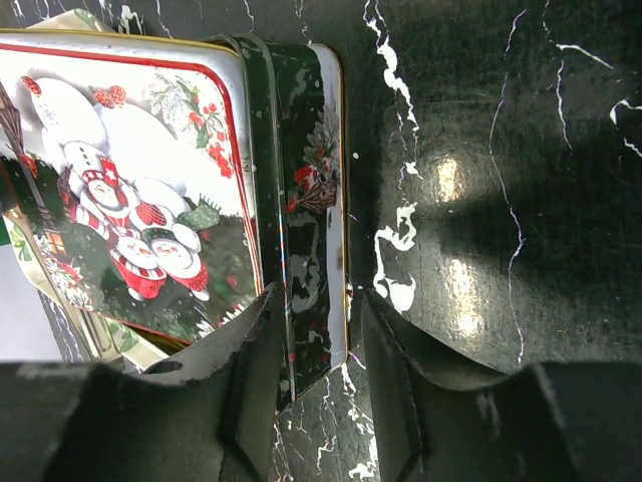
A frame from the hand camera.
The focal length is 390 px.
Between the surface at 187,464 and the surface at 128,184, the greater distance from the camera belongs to the surface at 128,184.
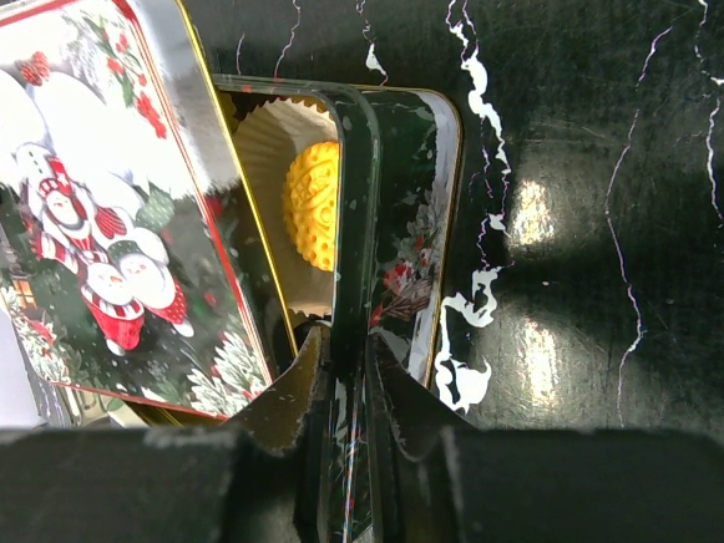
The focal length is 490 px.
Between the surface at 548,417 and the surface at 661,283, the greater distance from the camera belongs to the surface at 548,417.
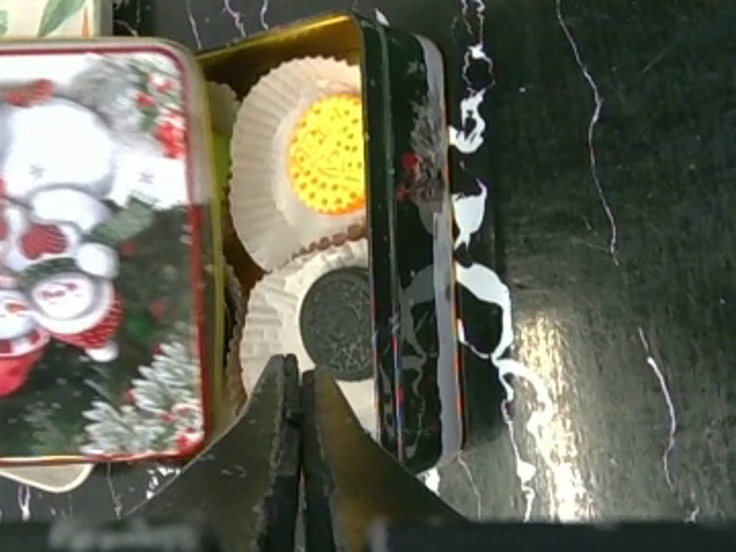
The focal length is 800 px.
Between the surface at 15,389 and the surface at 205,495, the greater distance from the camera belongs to the surface at 15,389.
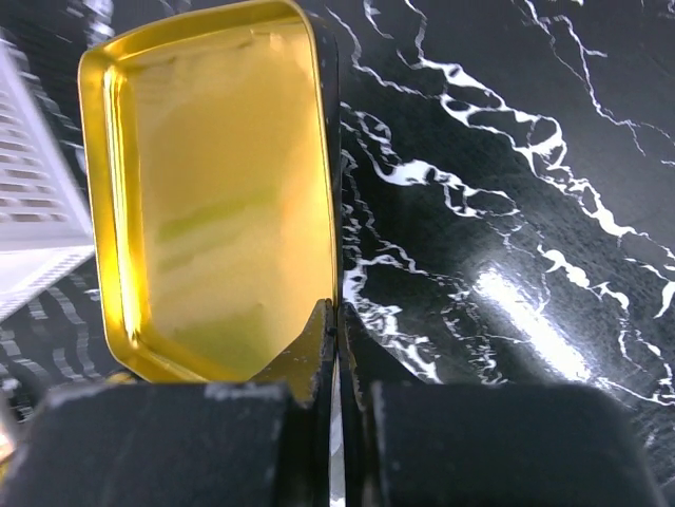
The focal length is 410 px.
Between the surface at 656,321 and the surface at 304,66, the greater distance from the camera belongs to the surface at 656,321.
